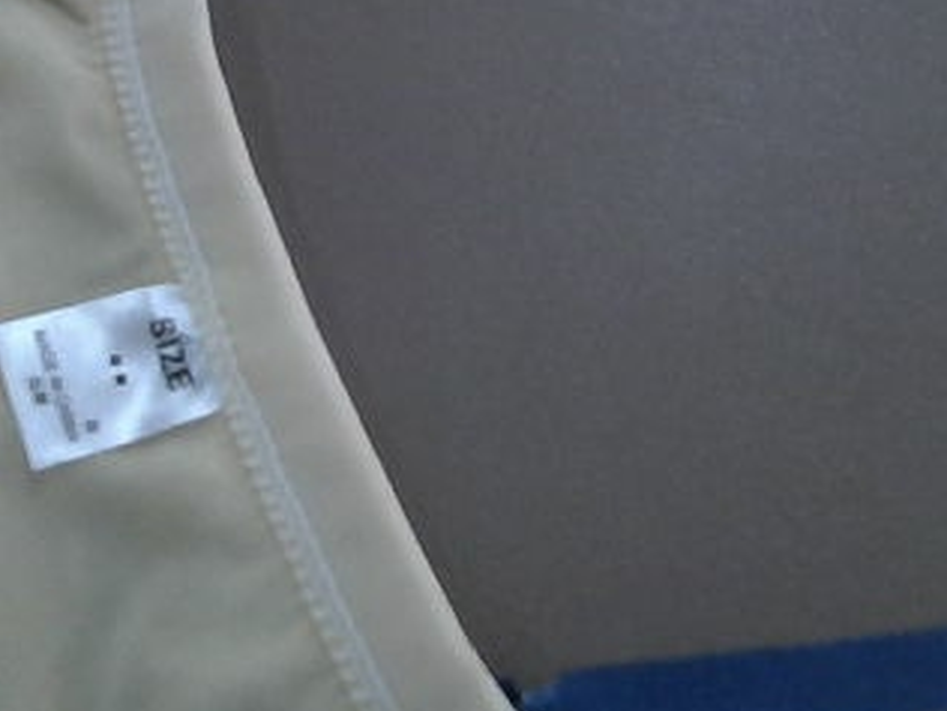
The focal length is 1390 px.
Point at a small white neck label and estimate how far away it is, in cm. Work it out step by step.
Location: (103, 373)
Edges: (11, 400), (200, 343)
Apparent span = √((200 - 11)² + (400 - 343)²) = 197 px
Real span ≈ 2.6 cm
Distance from the camera = focal length × real span / apparent span = 1390 × 2.6 / 197 = 18.3 cm
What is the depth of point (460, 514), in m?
0.181
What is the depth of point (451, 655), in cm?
16.6
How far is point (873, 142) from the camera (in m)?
0.199
